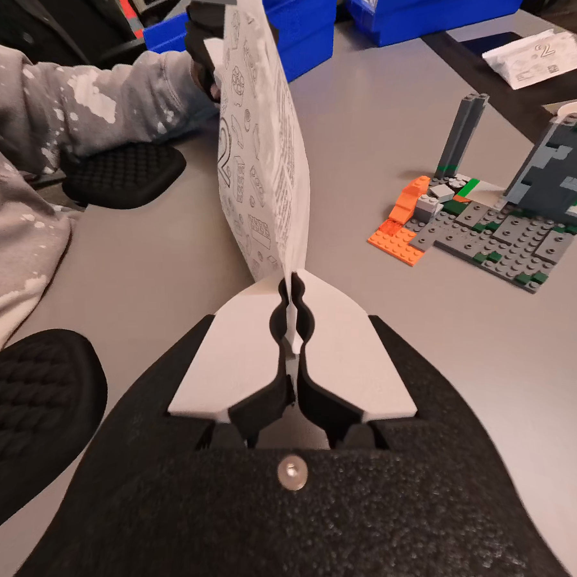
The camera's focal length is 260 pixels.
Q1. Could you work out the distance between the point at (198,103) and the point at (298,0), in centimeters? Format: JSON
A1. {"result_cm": 24.1}

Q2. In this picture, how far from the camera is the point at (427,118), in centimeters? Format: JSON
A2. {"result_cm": 34.7}

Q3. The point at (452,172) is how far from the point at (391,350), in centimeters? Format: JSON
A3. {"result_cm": 26.8}

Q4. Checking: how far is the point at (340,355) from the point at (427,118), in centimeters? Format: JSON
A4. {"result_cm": 40.5}

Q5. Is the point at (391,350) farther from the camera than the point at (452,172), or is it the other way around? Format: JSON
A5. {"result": "point at (452,172)"}

